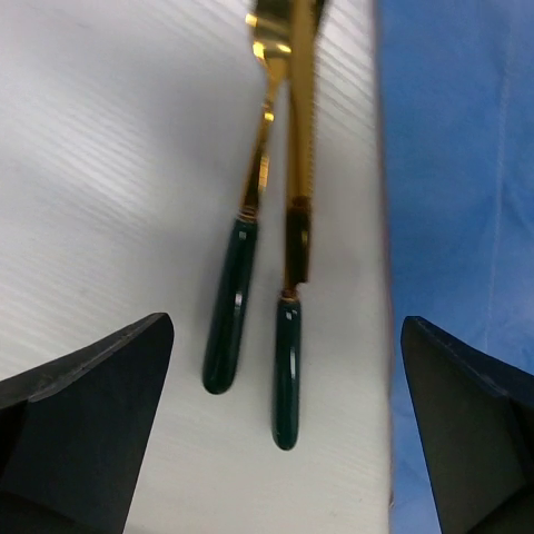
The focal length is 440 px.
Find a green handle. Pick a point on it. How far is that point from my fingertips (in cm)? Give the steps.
Where the fingertips would meet: at (286, 323), depth: about 14.9 cm
Green handle: at (231, 300), depth: about 17.5 cm
Ahead = object depth - fingertip depth = 17.5 - 14.9 = 2.6 cm
Right of the fingertips: about -2.3 cm
Down from the fingertips: about -0.6 cm
Total distance = sqrt(ahead^2 + right^2 + down^2) = sqrt(2.6^2 + (-2.3)^2 + (-0.6)^2) = 3.5 cm
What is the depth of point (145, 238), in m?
0.168
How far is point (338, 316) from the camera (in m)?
0.193
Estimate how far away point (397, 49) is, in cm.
14.9
